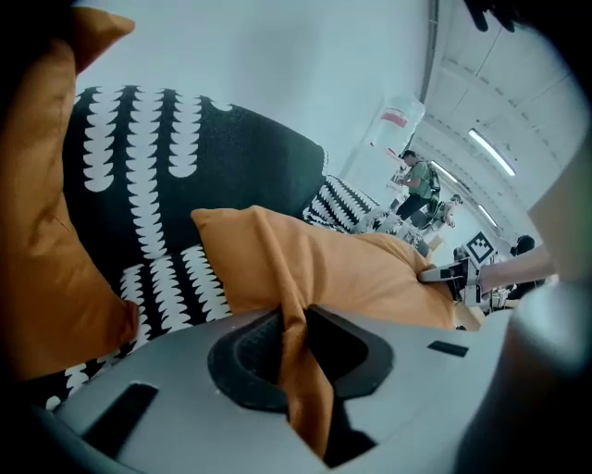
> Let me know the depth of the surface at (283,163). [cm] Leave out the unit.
37.8
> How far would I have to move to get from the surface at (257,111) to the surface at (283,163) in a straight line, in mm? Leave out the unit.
159
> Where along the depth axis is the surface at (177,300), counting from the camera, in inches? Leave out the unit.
6.5
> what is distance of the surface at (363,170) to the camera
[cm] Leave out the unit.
84.4
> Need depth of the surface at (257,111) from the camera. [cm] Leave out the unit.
28.1
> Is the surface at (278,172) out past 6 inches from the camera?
yes
